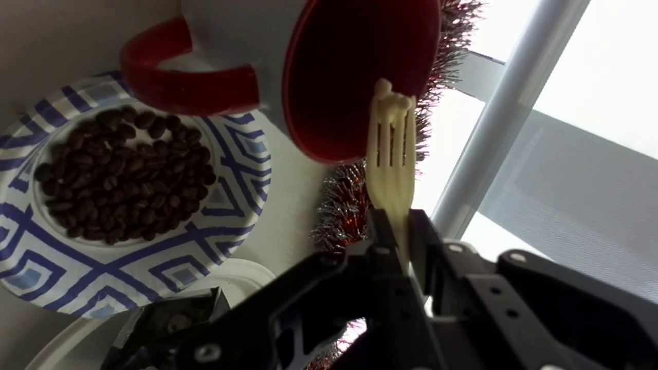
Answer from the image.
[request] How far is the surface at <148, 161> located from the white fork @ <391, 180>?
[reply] Roughly 0.145 meters.
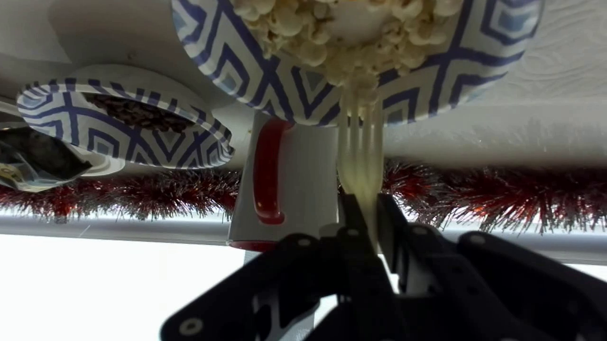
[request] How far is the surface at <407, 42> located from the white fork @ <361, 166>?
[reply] Roughly 0.069 meters.
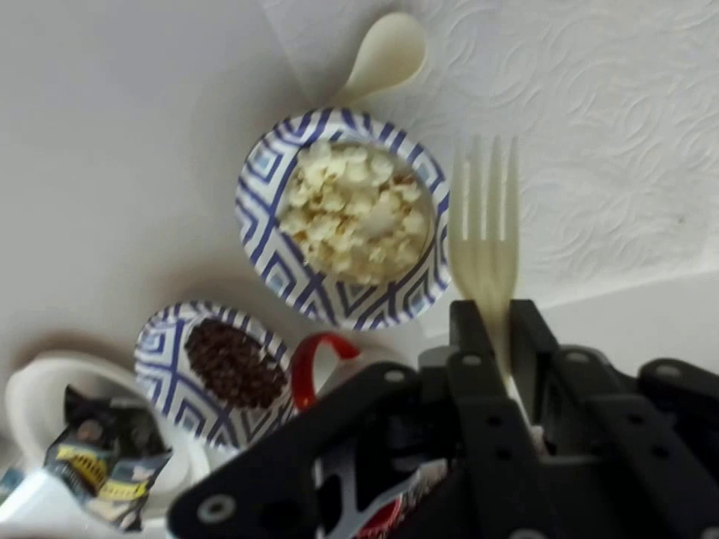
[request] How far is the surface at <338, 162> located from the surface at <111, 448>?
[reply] Roughly 0.347 meters.
